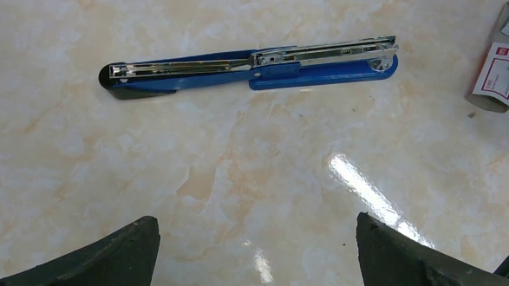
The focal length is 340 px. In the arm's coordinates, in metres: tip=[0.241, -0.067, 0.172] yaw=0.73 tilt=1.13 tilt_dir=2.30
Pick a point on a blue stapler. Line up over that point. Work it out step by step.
Blue stapler: at (367, 59)
Spot straight below the gripper: (255, 248)
Gap right in the picture: about 0.108 m
Gap up in the picture: about 0.178 m
Picture right, in the arm's axes = (cos(yaw), sin(yaw)) = (cos(0.73), sin(0.73)) = (0.745, 0.667)
Picture up, in the arm's axes = (-sin(yaw), cos(yaw)) = (-0.667, 0.745)
Move = gap right * picture right + gap up * picture up = 0.108 * (0.745, 0.667) + 0.178 * (-0.667, 0.745) = (-0.038, 0.205) m
Target = tip + move = (0.241, -0.067) + (-0.038, 0.205) = (0.203, 0.138) m
Length of the move = sqrt((-0.038)^2 + 0.205^2) = 0.208 m
Already lined up (within 0.02 m)? 0.208 >= 0.02, so no
